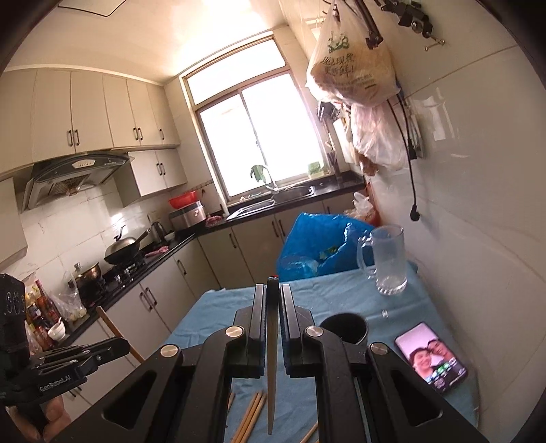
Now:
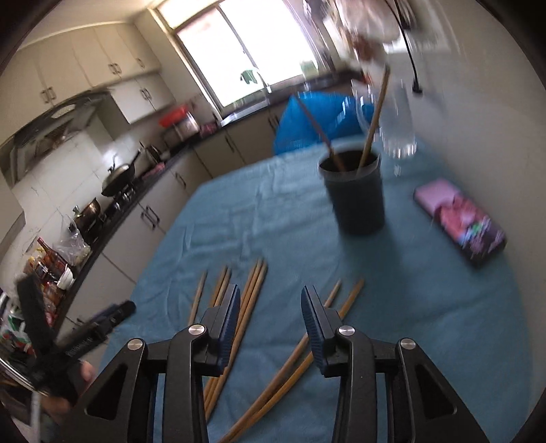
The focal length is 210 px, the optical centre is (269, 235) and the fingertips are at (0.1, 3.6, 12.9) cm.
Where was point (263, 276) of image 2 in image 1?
[262, 404]
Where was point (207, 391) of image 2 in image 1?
out of view
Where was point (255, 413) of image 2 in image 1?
out of view
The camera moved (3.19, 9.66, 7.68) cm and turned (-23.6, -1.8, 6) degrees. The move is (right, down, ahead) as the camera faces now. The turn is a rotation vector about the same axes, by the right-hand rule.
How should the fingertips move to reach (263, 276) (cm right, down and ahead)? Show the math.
Match in image 1: (262, 404)
Lens distortion: too large to triangulate
Estimated depth ≈ 29.8 cm
Right of the camera = (x − centre x) × depth ÷ focal length = (263 − 269) × 29.8 ÷ 210 = -0.9 cm
Down from the camera = (y − centre y) × depth ÷ focal length = (276 − 235) × 29.8 ÷ 210 = 5.8 cm
From the fingertips = (right, down, depth) − fingertips = (-0.9, 5.8, 29.8) − (0.1, 3.6, 12.9) = (-1.0, 2.2, 16.9) cm
Between the fingers? no
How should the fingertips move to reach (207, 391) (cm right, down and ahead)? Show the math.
Match in image 1: out of view, so can't triangulate
Estimated depth ≈ 19.2 cm
Right of the camera ≈ -7.3 cm
Down from the camera ≈ 18.5 cm
From the fingertips = (right, down, depth) − fingertips = (-7.3, 18.5, 19.2) − (0.1, 3.6, 12.9) = (-7.4, 14.9, 6.3) cm
Between the fingers? no
